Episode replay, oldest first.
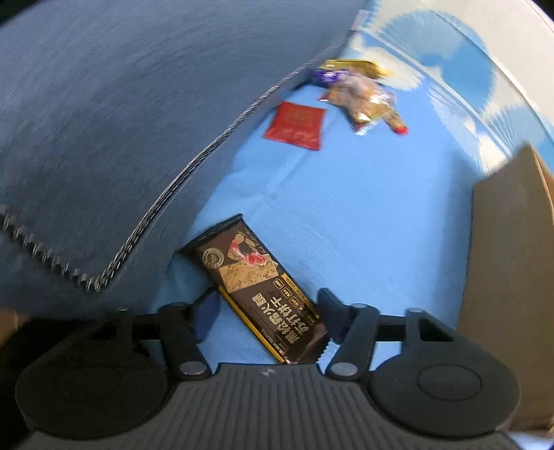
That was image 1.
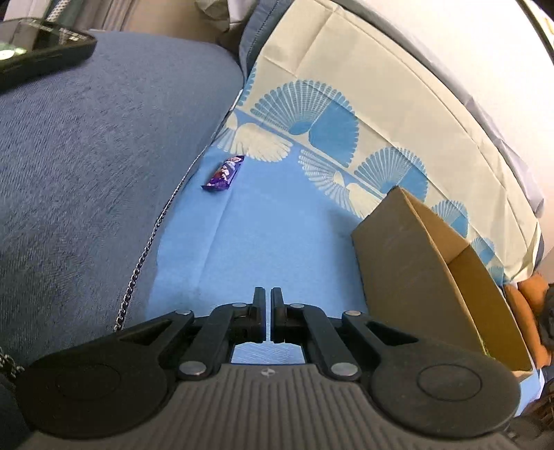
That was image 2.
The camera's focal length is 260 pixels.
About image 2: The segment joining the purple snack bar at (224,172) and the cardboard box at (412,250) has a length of 285 millimeters.
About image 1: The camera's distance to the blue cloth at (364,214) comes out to 229 millimeters.
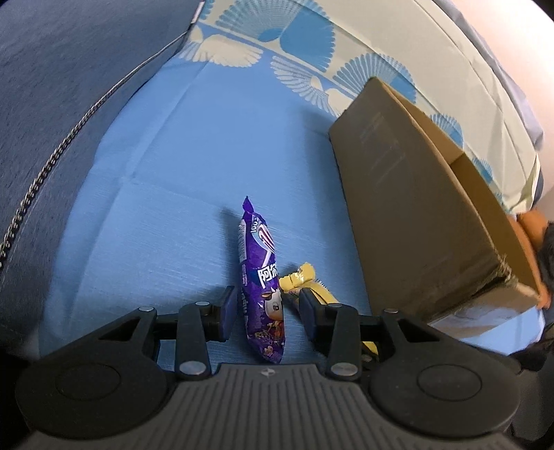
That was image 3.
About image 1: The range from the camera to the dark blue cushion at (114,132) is 87 millimeters.
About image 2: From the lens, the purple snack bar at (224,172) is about 365 millimeters away.
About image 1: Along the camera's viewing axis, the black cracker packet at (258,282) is 148 millimeters out.
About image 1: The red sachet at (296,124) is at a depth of 250 millimeters.
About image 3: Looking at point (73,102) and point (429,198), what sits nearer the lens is point (73,102).
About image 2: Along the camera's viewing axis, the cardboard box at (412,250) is 303 millimeters out.
